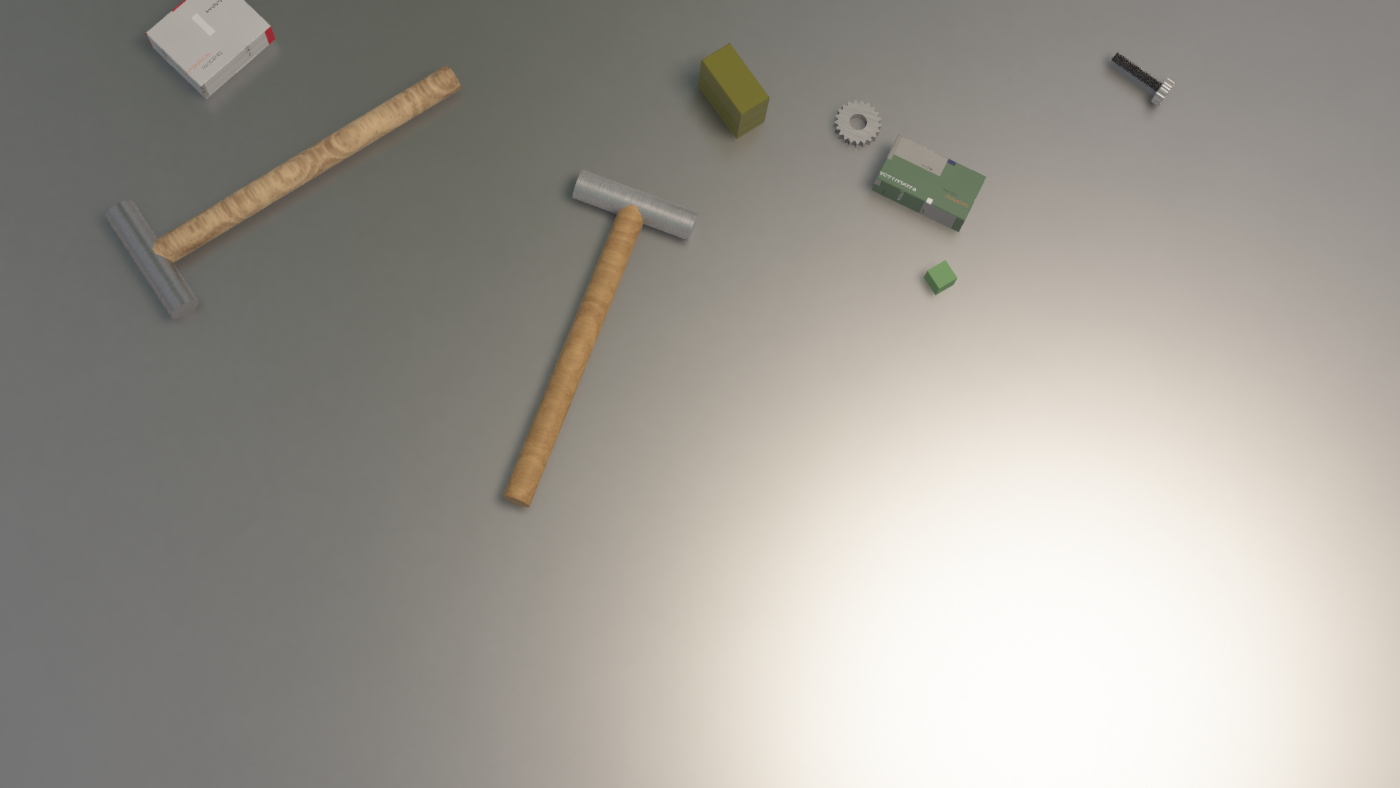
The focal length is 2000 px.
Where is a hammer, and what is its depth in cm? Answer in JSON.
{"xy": [263, 192], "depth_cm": 175.4}
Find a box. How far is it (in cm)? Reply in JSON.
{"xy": [733, 90], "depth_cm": 176.7}
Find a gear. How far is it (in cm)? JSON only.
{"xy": [861, 114], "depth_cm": 181.9}
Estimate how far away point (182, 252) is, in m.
1.74
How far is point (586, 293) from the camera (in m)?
1.75
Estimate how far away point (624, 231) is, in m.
1.76
